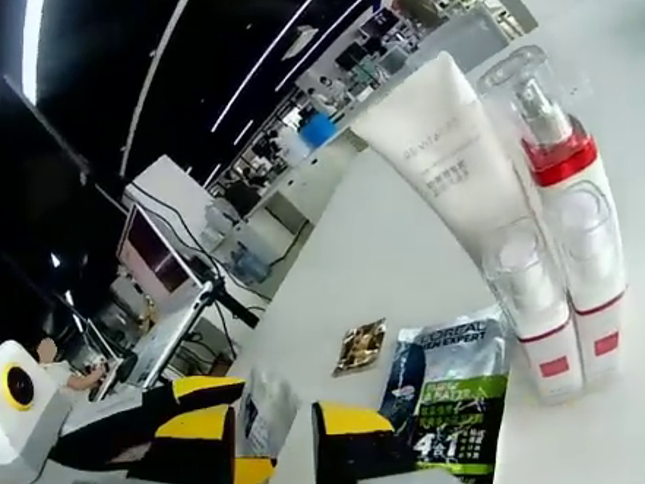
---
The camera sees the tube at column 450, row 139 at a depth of 5 inches.
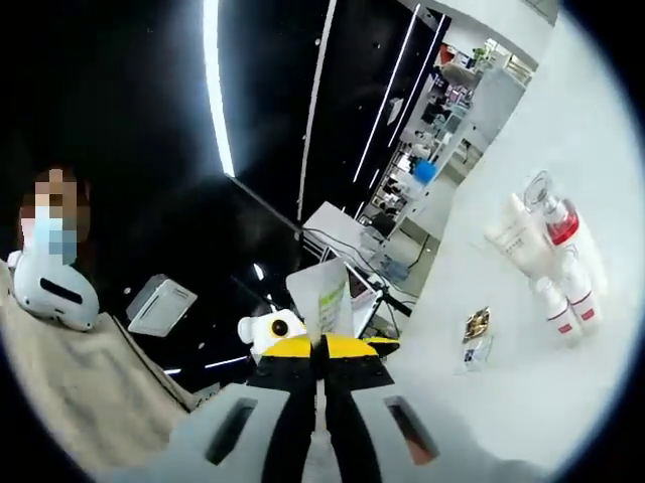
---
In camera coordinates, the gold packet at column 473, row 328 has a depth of 12 inches.
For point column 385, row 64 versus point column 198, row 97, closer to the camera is point column 198, row 97.
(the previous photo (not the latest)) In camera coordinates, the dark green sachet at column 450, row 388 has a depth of 8 inches.
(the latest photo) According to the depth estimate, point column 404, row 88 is 162 inches from the camera.
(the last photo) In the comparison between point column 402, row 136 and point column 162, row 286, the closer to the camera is point column 162, row 286.
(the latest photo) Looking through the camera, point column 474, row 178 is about 31 inches away.
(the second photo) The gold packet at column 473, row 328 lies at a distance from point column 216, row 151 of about 94 inches.
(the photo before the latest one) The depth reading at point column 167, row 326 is 25 inches.
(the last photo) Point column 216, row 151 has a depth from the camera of 75 inches.
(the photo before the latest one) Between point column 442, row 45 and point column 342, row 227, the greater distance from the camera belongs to point column 442, row 45.
